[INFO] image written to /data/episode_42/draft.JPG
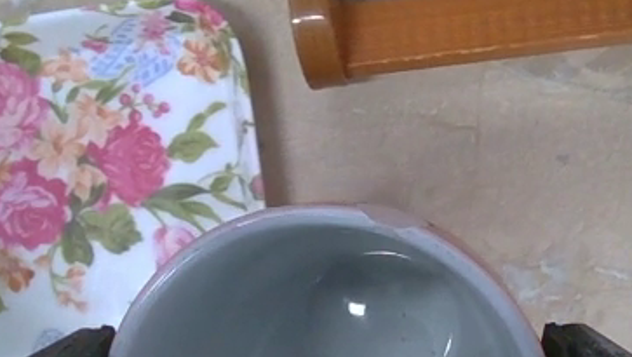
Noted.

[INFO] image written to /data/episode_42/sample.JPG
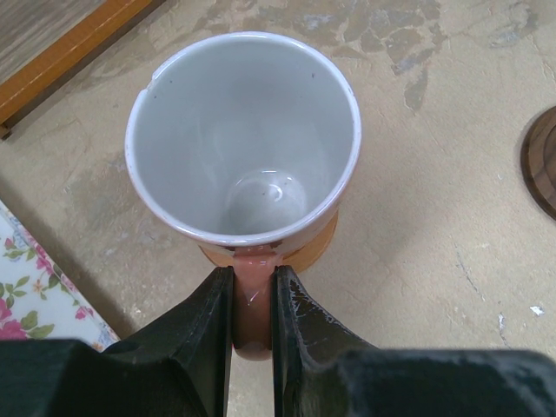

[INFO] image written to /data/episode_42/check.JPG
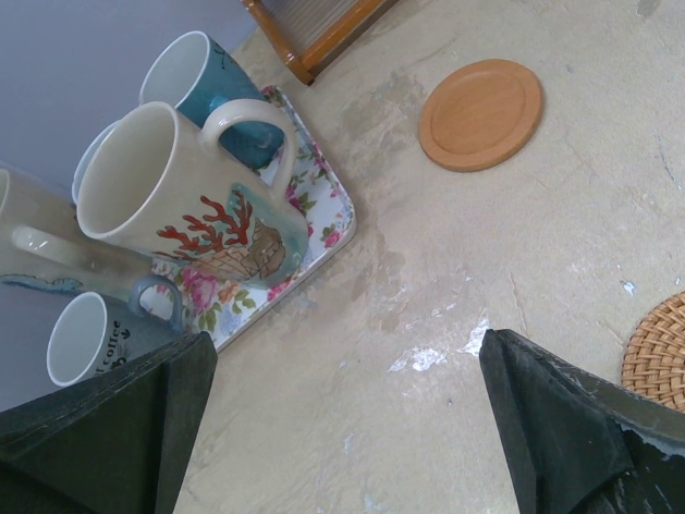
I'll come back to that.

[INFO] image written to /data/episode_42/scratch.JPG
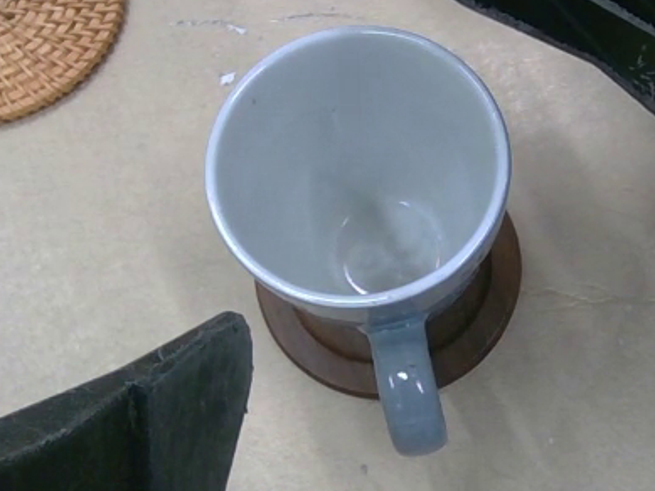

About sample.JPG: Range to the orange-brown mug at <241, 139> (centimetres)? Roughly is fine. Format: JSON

{"result_cm": 18}

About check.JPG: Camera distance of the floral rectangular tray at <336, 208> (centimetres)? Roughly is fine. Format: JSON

{"result_cm": 37}

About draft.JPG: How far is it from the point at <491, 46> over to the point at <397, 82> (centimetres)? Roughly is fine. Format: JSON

{"result_cm": 4}

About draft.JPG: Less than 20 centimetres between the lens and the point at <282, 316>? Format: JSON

{"result": true}

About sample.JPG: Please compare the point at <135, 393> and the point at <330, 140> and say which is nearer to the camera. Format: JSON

{"result": "point at <135, 393>"}

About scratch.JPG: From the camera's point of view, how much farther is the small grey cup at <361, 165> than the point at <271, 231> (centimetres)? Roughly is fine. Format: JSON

{"result_cm": 3}

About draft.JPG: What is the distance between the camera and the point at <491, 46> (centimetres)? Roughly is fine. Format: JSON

{"result_cm": 21}

